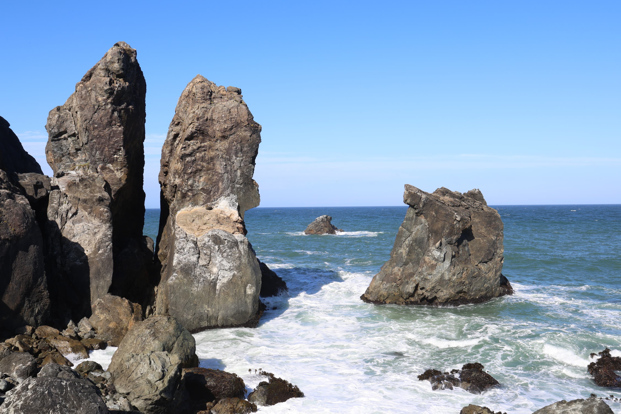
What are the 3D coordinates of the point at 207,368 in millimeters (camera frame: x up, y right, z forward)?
(-3394, -2161, 10062)

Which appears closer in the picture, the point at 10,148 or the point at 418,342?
the point at 418,342

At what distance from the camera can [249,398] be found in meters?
9.31

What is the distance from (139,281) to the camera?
1664 centimetres

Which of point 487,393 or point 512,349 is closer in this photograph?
point 487,393

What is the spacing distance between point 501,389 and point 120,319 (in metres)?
9.15

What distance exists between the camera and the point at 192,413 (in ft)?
28.6

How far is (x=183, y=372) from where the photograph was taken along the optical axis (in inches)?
362

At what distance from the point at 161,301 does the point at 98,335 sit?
2.66 m

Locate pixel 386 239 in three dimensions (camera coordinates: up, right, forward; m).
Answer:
(-2.86, 6.68, 42.09)

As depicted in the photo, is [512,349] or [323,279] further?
[323,279]

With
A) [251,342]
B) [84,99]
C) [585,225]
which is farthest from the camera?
[585,225]

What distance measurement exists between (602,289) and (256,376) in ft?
54.0

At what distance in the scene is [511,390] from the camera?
9.88m

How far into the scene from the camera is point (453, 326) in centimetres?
1434

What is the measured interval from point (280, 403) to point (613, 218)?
3326 inches

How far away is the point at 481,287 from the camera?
683 inches

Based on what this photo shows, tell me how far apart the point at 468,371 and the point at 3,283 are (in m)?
10.7

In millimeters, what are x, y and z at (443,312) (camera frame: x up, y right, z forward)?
(-3544, 4459, 16047)

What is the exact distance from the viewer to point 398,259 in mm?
17531

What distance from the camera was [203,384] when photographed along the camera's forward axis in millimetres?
9195

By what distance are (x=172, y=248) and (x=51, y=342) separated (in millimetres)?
4748

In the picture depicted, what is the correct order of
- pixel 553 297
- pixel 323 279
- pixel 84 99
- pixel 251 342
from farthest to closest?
pixel 323 279, pixel 553 297, pixel 84 99, pixel 251 342
